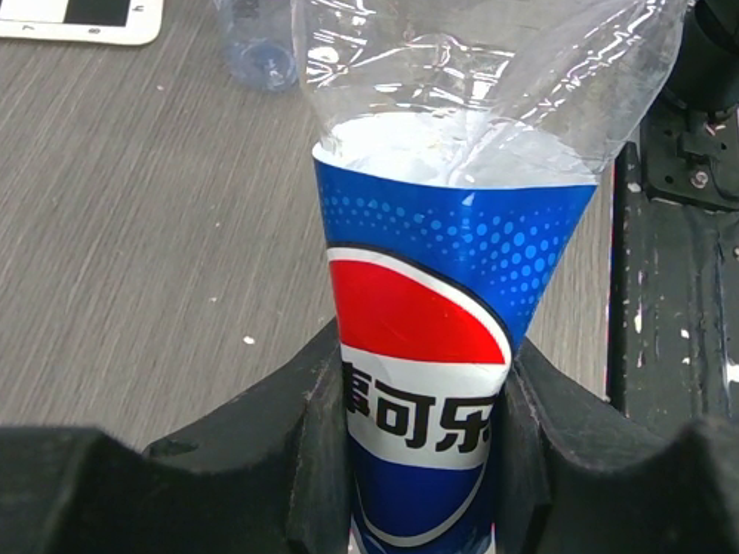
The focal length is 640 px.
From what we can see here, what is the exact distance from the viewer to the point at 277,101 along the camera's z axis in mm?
403

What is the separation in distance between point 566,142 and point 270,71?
32.9 cm

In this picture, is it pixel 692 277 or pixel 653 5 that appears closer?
pixel 653 5

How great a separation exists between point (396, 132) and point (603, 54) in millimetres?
32

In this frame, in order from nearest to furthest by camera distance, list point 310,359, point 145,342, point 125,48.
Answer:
1. point 310,359
2. point 145,342
3. point 125,48

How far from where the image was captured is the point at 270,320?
1.114ft

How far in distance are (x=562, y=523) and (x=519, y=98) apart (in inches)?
2.31

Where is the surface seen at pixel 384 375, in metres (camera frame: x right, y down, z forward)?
(0.003, 0.015, 0.101)

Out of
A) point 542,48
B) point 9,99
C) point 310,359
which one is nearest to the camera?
point 542,48

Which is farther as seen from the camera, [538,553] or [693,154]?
[693,154]

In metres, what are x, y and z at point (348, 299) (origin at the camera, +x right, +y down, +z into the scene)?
(-0.003, 0.004, 0.102)

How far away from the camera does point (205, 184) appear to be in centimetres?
37.1

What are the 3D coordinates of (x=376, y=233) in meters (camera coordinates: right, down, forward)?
(0.001, -0.006, 0.095)

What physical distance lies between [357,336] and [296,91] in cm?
33.3

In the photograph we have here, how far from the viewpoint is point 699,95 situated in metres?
0.404

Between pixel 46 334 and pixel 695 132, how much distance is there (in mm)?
407

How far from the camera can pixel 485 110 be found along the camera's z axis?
9.1 centimetres

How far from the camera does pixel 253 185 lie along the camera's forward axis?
373 millimetres

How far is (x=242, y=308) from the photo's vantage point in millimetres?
341

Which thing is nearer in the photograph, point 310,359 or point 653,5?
point 653,5

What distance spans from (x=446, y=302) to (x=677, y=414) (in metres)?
0.296

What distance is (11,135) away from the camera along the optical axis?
1.222 feet

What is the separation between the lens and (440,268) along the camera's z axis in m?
0.093
